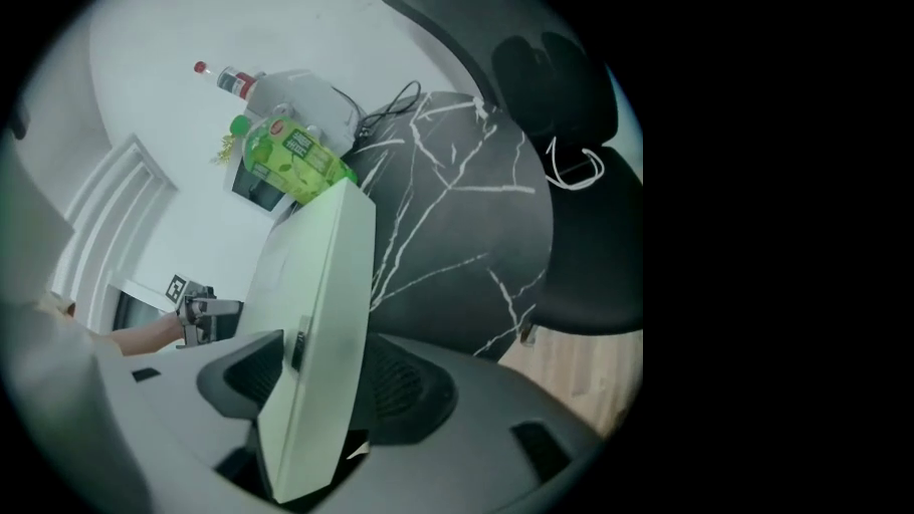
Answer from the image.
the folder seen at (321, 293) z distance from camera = 4 inches.
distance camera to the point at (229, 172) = 16 inches.
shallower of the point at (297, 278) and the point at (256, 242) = The point at (297, 278).
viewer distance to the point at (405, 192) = 6 inches.
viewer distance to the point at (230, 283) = 45 inches.
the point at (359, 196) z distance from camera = 6 inches.
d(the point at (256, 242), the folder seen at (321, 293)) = 49 inches.
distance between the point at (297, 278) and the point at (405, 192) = 6 inches.
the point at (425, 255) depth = 4 inches.
